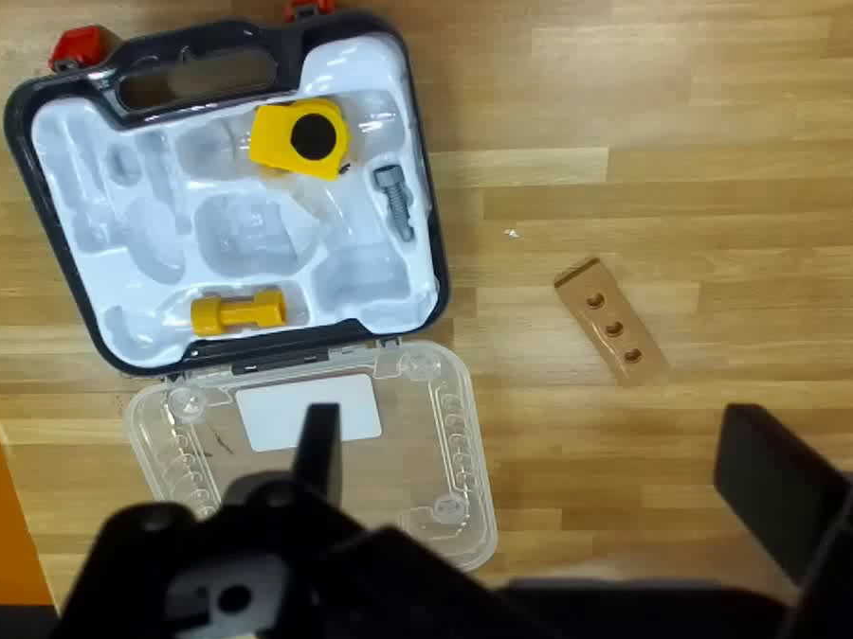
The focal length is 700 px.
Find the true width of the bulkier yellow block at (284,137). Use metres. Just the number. 0.066
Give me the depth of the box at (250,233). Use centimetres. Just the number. 51.5
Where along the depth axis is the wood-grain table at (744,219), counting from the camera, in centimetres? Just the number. 52.9
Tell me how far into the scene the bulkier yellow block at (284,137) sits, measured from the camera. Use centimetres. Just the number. 46.3
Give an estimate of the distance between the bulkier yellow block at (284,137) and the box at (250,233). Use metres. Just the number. 0.083
